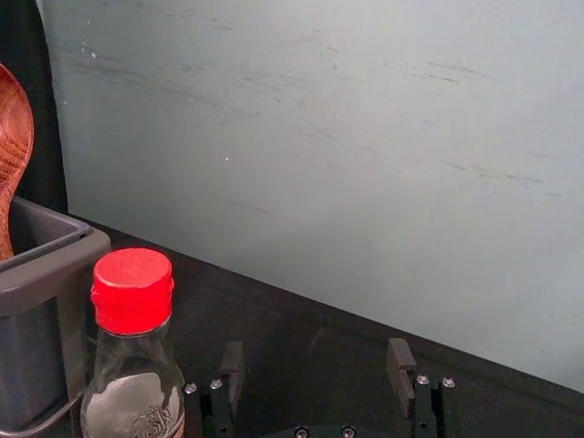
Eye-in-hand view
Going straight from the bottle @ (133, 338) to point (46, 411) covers 9.0 centimetres.
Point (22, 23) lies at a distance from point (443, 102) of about 80.3 centimetres.
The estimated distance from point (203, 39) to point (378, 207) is 44.6 centimetres.
